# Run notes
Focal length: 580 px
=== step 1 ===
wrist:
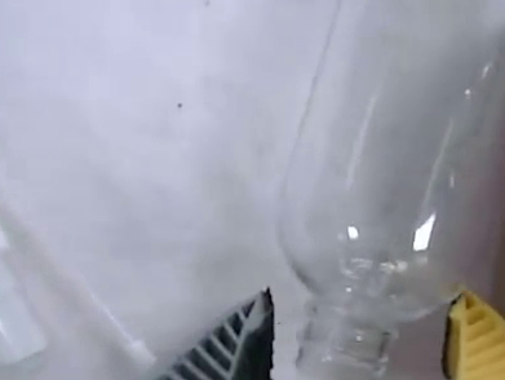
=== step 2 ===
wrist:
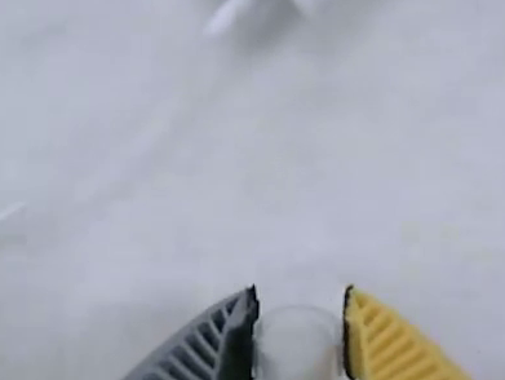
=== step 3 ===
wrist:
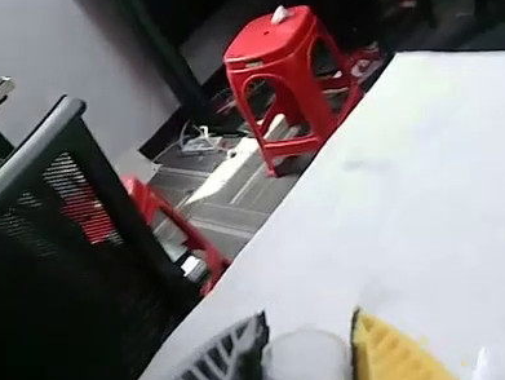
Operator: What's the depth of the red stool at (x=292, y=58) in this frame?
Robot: 1.880 m.
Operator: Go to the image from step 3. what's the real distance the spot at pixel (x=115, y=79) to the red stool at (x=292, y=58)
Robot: 1.029 m.
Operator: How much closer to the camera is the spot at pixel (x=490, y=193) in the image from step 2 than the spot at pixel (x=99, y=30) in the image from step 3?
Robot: 2.391 m.
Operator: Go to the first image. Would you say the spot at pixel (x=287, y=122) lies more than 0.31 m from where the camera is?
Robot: Nope.
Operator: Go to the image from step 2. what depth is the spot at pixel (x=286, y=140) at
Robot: 0.155 m.
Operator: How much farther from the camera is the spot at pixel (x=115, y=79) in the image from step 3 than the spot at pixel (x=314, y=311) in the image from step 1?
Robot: 2.487 m.
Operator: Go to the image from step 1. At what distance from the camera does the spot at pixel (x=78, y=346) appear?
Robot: 0.137 m.
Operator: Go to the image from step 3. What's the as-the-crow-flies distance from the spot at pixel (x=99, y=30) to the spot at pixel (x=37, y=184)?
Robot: 2.152 m.
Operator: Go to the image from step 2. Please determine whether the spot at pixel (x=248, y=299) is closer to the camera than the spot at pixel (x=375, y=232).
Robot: Yep.
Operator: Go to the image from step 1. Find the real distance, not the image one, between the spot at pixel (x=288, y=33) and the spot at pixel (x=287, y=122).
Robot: 0.021 m.
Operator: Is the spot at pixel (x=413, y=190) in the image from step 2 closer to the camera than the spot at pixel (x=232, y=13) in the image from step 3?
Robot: Yep.
